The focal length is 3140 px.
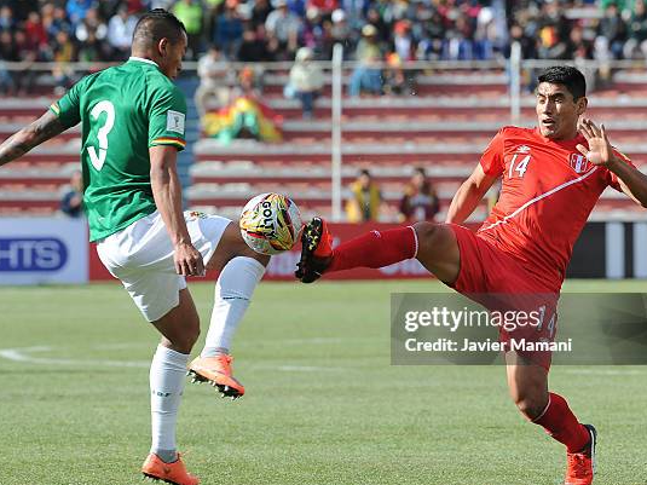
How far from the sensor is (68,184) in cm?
6175

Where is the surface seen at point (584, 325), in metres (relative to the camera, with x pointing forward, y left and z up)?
(37.31, -3.11, -0.99)

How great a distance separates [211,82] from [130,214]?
45834mm

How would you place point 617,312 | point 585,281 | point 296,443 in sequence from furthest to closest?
point 585,281
point 617,312
point 296,443

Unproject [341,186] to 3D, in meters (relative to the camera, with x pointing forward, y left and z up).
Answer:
(60.03, -0.35, 1.07)

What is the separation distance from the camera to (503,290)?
51.8 feet

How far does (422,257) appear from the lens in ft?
51.8

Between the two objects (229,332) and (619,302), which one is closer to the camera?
(229,332)

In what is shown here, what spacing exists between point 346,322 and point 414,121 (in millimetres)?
24530

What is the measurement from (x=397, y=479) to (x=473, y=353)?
16.5 m

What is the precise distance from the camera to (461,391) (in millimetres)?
25174

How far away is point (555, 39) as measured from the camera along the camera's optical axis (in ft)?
203

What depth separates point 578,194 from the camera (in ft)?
52.5

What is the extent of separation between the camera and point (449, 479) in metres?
16.2

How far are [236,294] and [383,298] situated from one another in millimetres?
31698

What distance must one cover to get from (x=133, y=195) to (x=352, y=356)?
1577cm

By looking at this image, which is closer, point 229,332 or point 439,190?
point 229,332

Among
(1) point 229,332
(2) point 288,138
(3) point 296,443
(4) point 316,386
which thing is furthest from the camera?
(2) point 288,138

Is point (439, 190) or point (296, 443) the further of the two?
point (439, 190)

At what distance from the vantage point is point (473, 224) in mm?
53030

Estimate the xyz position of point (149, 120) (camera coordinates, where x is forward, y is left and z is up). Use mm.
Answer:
(14882, 827, 580)

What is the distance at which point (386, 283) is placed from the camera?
53.8m

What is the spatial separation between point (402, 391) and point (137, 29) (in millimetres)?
9885
